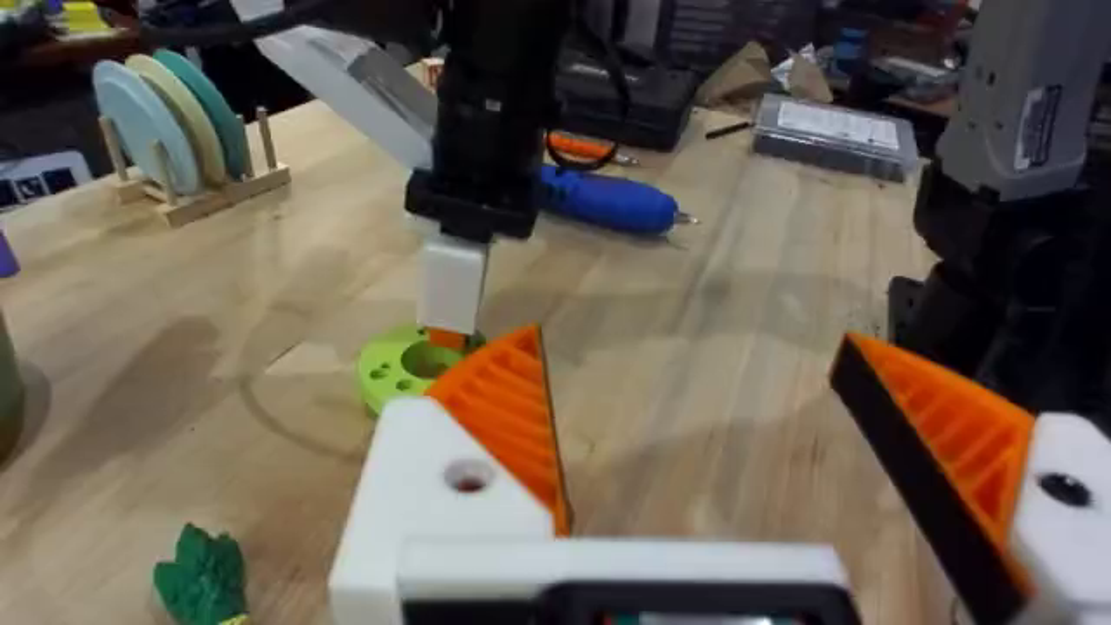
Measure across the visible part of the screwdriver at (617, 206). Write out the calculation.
Real span ≈ 4.5 cm
Endpoints: (613, 228), (622, 180)
Span in pixels = sqrt((622 - 613)^2 + (228 - 180)^2) = 49 px
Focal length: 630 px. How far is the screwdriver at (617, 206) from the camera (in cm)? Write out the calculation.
Depth = focal length * real span / span in pixels = 630 * 4.5 / 49 = 57.9 cm
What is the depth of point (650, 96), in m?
0.78
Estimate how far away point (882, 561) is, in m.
0.33
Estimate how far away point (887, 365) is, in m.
0.17
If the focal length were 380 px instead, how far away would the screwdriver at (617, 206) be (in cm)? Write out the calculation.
Depth = focal length * real span / span in pixels = 380 * 4.5 / 49 = 34.9 cm
